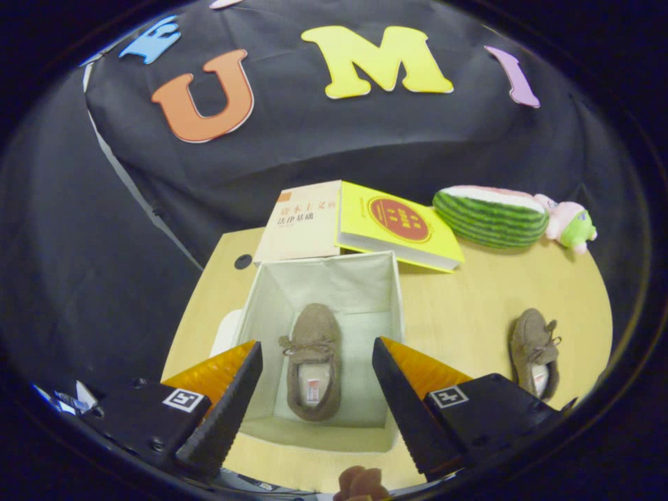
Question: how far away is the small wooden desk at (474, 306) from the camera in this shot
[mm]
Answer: ~347mm.

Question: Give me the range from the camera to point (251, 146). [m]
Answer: ~0.543m.

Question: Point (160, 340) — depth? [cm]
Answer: ~58.1cm.

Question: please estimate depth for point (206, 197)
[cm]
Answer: ~65.8cm.

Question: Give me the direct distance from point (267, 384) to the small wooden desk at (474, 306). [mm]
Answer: ~385mm.

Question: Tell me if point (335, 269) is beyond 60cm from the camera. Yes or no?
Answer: No.

